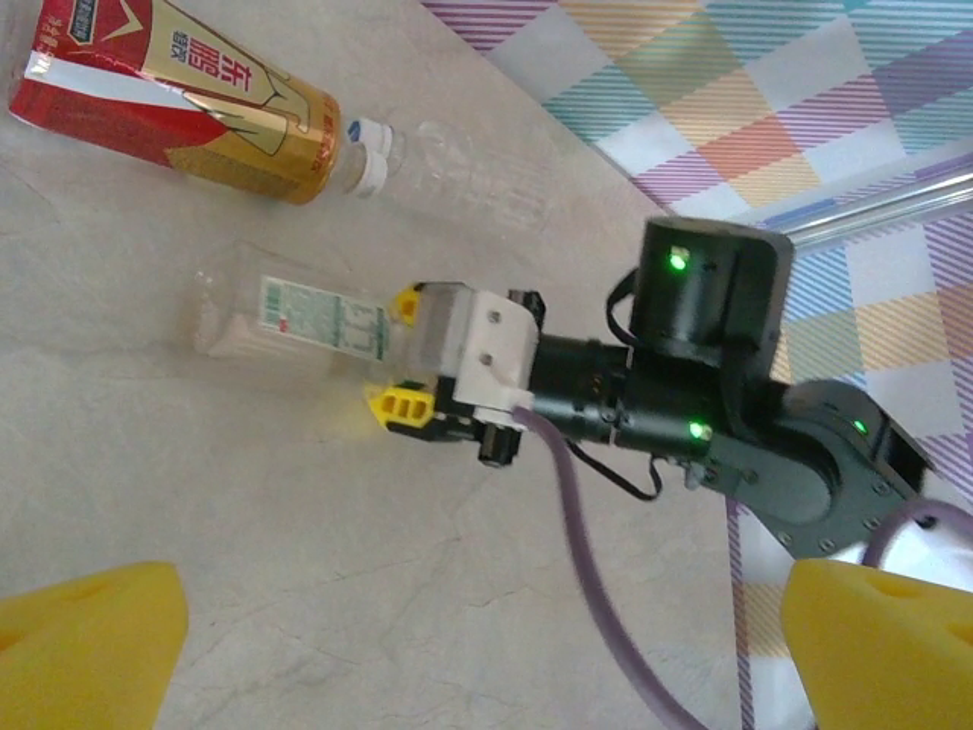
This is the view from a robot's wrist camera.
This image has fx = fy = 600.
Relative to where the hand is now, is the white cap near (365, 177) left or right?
left
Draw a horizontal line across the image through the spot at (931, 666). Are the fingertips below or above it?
above
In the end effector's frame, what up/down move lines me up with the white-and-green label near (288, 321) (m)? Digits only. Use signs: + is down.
0.040
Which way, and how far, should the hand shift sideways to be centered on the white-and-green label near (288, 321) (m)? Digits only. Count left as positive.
0.096
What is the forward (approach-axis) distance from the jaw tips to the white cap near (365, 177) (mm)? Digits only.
301
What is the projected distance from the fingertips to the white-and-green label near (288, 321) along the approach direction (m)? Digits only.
0.214
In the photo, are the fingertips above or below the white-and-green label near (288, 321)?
below
